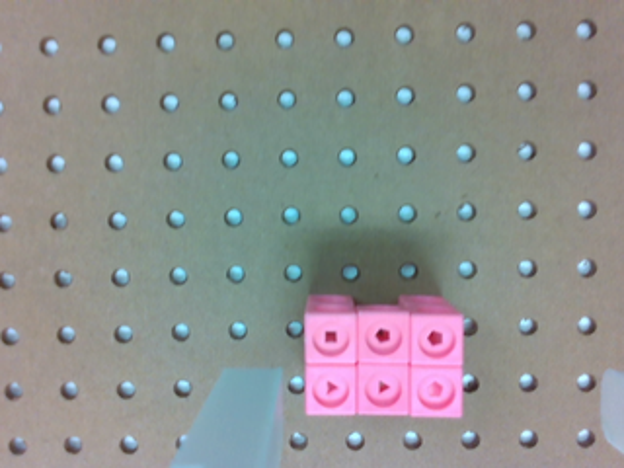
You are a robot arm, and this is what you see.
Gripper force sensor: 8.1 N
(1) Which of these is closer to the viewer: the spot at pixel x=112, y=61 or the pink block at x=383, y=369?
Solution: The pink block at x=383, y=369 is the nearer one.
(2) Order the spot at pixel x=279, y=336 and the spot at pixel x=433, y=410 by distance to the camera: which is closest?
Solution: The spot at pixel x=433, y=410 is closer to the camera.
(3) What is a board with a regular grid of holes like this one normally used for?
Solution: Holding pegs, hooks or fixtures
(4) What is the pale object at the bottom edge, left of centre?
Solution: It looks like one of the gripper's fingers.
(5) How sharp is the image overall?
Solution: Slightly soft and grainy
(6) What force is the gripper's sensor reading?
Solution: The gripper force sensor reads 8.1 N.
